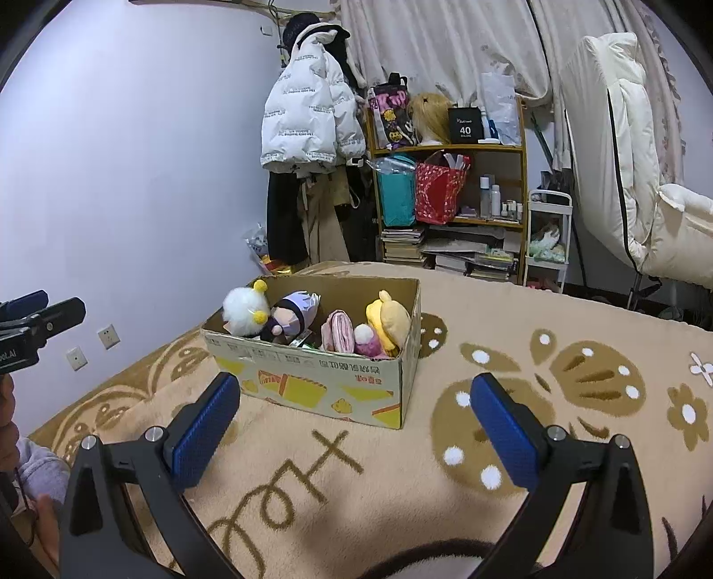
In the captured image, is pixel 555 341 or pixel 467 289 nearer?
pixel 555 341

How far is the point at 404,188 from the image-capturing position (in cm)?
109.5

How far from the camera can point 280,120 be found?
87.9 cm

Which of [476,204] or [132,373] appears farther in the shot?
[476,204]

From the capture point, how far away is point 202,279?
3.916 ft

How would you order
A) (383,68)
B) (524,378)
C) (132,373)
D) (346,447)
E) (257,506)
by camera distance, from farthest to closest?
(383,68) > (132,373) > (524,378) > (346,447) > (257,506)

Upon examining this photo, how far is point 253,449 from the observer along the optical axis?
0.852 feet

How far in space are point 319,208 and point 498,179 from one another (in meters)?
0.875

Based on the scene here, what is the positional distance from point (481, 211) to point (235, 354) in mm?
1137

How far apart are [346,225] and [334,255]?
16.0 centimetres

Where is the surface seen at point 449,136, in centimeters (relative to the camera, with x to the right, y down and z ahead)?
(40.4, -68.6, 99.5)

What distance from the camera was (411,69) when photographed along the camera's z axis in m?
1.002

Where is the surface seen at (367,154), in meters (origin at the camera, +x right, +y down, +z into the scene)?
(0.055, -0.634, 1.124)

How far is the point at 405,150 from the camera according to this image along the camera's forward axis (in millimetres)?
1071

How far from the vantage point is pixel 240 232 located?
51.38 inches

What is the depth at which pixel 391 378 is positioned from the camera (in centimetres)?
23.2

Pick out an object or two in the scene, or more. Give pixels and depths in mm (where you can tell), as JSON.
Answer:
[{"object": "dark-haired doll", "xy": [292, 316], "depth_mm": 334}, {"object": "yellow plush", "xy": [388, 321], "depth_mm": 267}, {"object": "fluffy white plush", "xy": [243, 310], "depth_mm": 297}, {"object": "blanket", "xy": [535, 321], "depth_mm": 399}, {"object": "cardboard box", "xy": [321, 383], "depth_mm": 265}, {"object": "folded white mattress", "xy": [624, 147]}]

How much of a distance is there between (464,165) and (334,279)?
87.6cm
